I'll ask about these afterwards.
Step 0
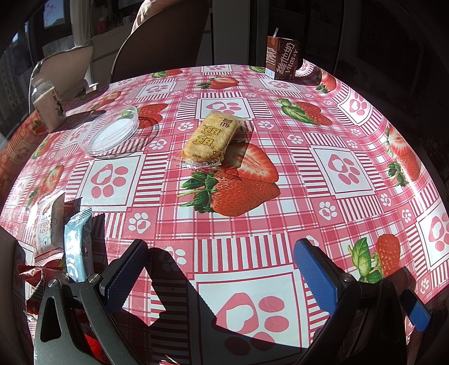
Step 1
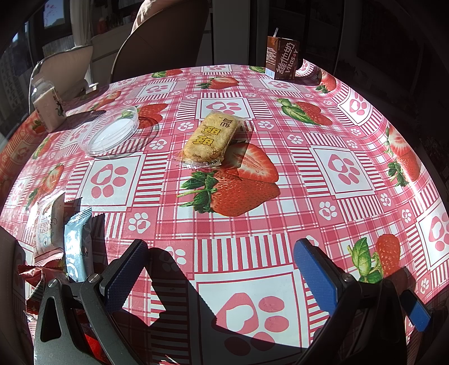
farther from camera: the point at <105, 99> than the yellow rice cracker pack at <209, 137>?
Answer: yes
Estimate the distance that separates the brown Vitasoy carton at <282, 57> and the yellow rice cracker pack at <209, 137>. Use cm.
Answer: 25.1 centimeters
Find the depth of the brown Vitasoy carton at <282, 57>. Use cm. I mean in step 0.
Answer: 22.3 centimeters
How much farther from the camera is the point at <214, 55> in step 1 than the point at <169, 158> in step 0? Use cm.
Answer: 105.6 centimeters
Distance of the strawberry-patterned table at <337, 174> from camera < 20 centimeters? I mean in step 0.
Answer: yes
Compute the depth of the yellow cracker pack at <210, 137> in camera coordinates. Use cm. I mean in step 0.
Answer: 12.0 centimeters
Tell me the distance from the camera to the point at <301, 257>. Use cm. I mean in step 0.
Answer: 7.2 centimeters
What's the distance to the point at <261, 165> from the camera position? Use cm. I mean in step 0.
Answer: 12.0 centimeters
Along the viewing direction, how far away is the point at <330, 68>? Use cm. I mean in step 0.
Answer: 201.6 centimeters
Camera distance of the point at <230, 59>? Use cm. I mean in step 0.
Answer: 112.5 centimeters
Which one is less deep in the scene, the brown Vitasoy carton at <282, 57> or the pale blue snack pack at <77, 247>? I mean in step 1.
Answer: the pale blue snack pack
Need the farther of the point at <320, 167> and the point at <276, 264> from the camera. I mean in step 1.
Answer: the point at <320, 167>
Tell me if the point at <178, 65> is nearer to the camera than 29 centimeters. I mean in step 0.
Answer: no
